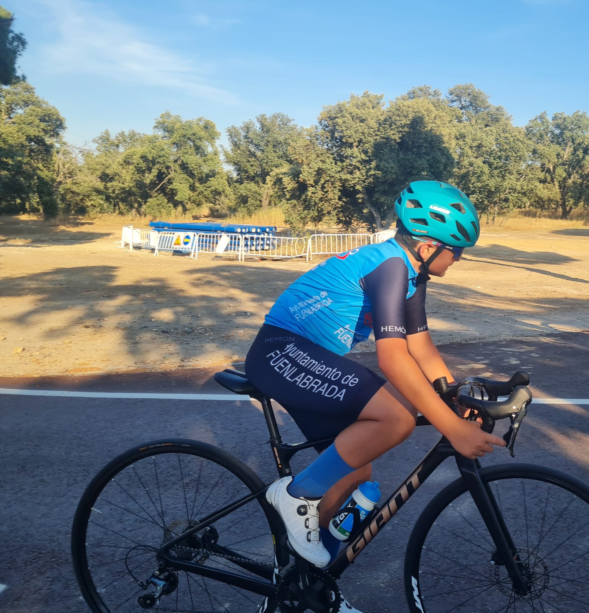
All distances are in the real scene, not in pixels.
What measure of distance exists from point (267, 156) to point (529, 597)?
2417 inches

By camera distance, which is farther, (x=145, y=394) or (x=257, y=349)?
(x=145, y=394)

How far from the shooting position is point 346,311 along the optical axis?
2492mm

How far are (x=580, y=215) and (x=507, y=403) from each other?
191 ft

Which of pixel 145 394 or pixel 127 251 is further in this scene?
pixel 127 251

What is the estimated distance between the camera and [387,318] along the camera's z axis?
228 centimetres

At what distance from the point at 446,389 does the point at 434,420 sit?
177 millimetres

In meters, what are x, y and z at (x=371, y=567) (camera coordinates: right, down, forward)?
(0.39, 1.32, 3.18)

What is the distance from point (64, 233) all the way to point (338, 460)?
122 ft

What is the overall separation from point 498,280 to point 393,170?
37.2ft

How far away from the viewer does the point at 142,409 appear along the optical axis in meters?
5.57

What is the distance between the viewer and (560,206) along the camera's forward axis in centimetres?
5551

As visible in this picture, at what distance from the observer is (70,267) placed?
18006mm

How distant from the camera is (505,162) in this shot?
1897 inches

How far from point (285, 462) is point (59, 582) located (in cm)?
142

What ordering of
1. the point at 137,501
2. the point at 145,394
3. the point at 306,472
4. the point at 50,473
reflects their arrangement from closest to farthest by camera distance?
the point at 306,472, the point at 137,501, the point at 50,473, the point at 145,394

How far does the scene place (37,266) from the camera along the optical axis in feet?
59.6

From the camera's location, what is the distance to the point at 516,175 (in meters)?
48.2

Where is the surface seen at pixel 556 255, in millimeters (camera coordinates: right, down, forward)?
(11096, -2156, 26508)

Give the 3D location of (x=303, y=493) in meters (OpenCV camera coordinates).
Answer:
(0.03, 0.71, 2.39)

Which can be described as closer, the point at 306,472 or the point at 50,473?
the point at 306,472

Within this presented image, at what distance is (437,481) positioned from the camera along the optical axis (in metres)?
4.11

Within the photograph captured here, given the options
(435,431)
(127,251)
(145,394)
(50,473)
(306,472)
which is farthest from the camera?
(127,251)
